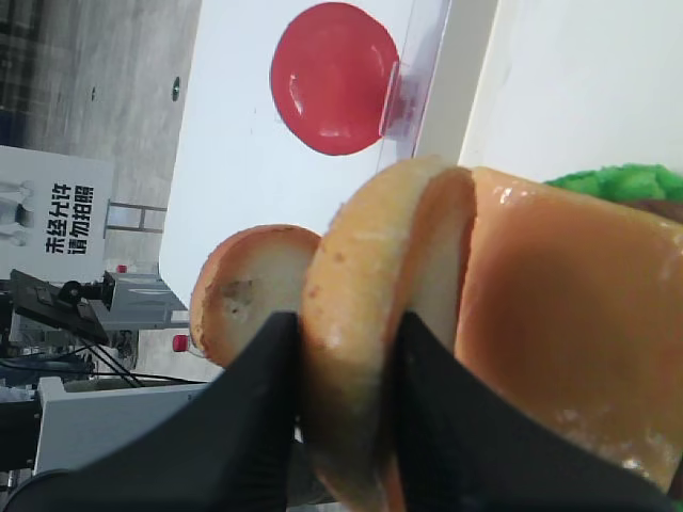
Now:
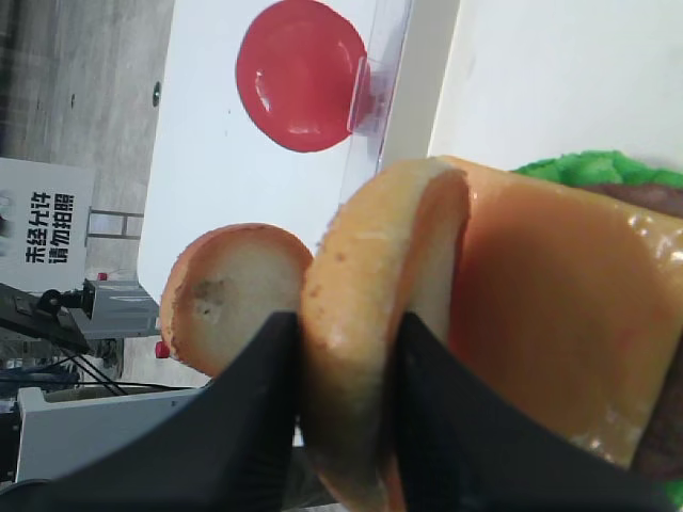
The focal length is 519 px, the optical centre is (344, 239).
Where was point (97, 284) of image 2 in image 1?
[117, 276]
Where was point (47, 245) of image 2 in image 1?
[66, 236]
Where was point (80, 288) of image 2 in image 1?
[100, 280]
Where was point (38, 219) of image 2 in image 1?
[59, 210]
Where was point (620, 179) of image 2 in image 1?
[663, 194]
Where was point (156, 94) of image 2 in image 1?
[175, 89]
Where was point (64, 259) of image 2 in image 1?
[83, 250]
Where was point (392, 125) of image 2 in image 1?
[424, 131]
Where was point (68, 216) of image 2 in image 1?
[88, 207]
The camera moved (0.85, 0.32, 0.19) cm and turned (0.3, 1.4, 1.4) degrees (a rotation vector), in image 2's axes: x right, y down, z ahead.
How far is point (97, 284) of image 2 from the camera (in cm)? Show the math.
In image 1: (117, 276)
Lens distortion: small
Without the rotation = (117, 276) rotated by (-0.3, -1.4, -1.4) degrees = (103, 285)
Parallax in x = 103 - 97 = 6 px, too small to triangulate
Depth by eye: about 113.1 cm
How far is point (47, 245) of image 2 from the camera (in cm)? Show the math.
In image 1: (66, 236)
Lens distortion: small
Without the rotation = (66, 236) rotated by (-0.3, -1.4, -1.4) degrees = (49, 246)
Parallax in x = 49 - 47 = 2 px, too small to triangulate
Depth by eye: about 243.0 cm
